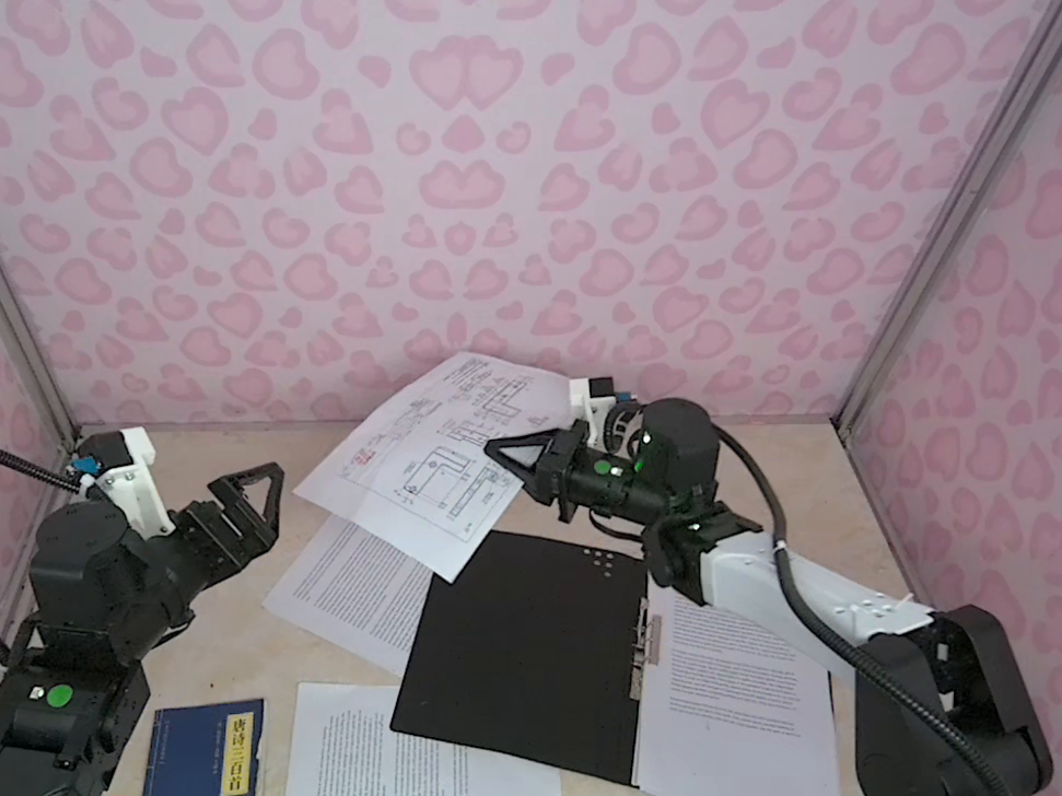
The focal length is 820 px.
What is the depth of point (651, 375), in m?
1.212
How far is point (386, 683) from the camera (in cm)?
97.2
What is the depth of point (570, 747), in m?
0.913
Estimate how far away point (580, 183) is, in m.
0.988
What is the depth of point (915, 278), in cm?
105.7
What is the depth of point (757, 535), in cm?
67.7
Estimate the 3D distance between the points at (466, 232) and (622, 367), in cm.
32.2
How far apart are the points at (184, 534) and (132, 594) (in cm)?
8.6
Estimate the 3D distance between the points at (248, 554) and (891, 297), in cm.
95.3
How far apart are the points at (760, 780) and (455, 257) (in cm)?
71.5
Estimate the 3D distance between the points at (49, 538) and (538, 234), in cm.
73.7
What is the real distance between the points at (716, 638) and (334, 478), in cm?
50.9
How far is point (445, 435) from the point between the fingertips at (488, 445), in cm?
5.3
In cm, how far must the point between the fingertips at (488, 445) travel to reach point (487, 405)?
7.6
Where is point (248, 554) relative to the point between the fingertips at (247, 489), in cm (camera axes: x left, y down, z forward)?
-1.8, 5.2, -8.2
